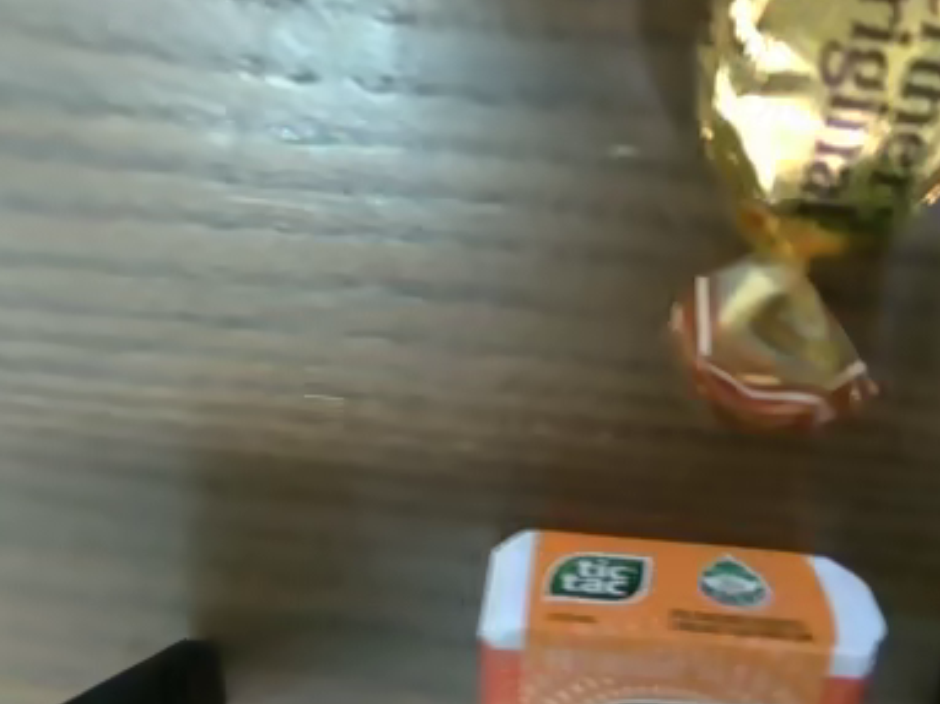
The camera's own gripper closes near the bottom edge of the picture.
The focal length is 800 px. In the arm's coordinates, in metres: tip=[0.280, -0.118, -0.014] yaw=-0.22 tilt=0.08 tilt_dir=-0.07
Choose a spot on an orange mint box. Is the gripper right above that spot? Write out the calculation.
Orange mint box: at (678, 678)
Spot straight below the gripper: (563, 701)
Error right in the picture ≈ 0.012 m
Error up in the picture ≈ 0.017 m
Picture right, in the arm's axes = (cos(yaw), sin(yaw)) = (cos(-0.22), sin(-0.22)) = (0.976, -0.218)
Picture up, in the arm's axes = (-sin(yaw), cos(yaw)) = (0.218, 0.976)
Move = error right × picture right + error up × picture up = 0.012 × (0.976, -0.218) + 0.017 × (0.218, 0.976) = (0.015, 0.014) m
Target = tip + move = (0.280, -0.118) + (0.015, 0.014) = (0.295, -0.104) m
Distance to move = √(0.015² + 0.014²) = 0.021 m
Lined up (within 0.02 m)? 0.021 ≥ 0.02, so no
